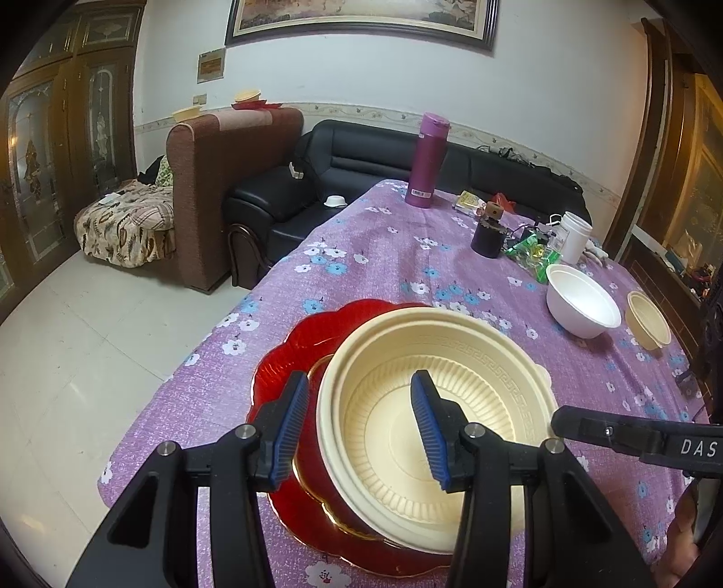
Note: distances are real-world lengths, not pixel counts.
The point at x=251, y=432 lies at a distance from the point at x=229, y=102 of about 2434 mm.
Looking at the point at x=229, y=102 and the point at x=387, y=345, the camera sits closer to the point at x=387, y=345.
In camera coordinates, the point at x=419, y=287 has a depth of 345 mm.
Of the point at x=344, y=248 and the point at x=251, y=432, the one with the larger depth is the point at x=344, y=248.
